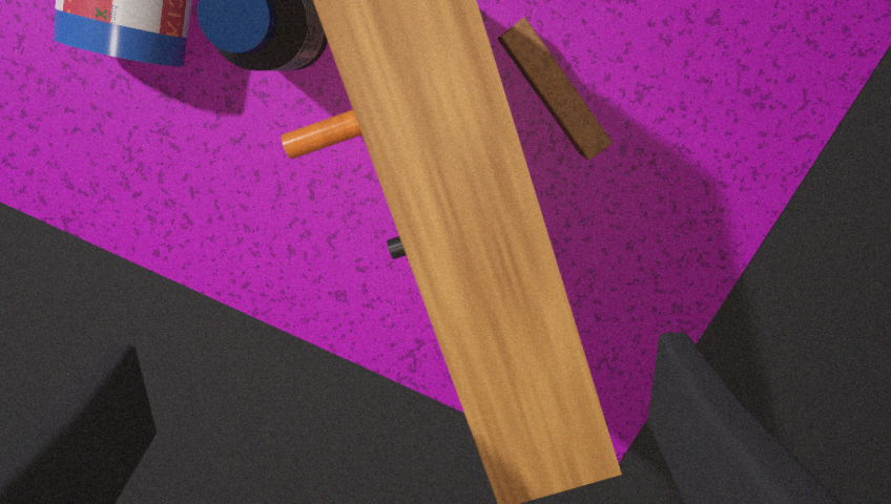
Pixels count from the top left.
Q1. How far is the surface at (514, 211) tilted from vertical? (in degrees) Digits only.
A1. 90

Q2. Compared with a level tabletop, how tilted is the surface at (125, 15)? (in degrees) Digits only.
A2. 25

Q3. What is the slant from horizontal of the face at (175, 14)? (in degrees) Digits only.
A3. 73

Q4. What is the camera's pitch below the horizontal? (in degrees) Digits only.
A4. 75

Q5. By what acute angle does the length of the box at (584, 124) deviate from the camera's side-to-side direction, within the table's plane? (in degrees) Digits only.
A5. 52

